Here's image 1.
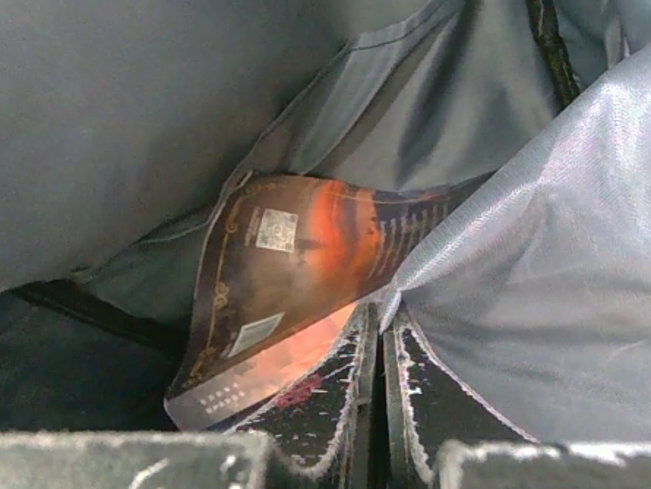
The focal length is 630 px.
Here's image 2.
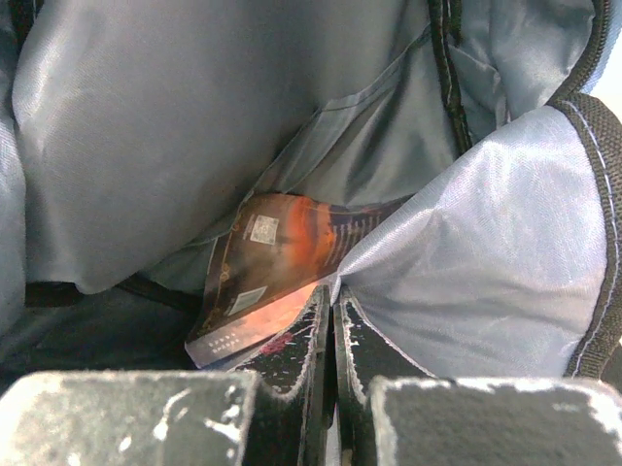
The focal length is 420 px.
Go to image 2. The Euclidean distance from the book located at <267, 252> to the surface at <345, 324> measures 7.2 inches.
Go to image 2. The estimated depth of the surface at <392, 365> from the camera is 3.1 inches.
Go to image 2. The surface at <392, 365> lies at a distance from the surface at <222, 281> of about 8.5 inches.
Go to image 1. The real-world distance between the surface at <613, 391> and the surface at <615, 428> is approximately 0.4 inches.
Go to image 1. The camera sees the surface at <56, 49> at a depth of 7.5 inches.
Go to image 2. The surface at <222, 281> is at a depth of 11.1 inches.
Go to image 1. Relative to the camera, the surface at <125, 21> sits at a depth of 7.7 inches.
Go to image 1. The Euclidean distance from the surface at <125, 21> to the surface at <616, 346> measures 6.5 inches.
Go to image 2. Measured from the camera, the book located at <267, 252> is 11.1 inches away.
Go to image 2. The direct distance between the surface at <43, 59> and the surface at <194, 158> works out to 2.9 inches.
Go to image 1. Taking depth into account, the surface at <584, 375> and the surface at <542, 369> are 0.4 inches apart.
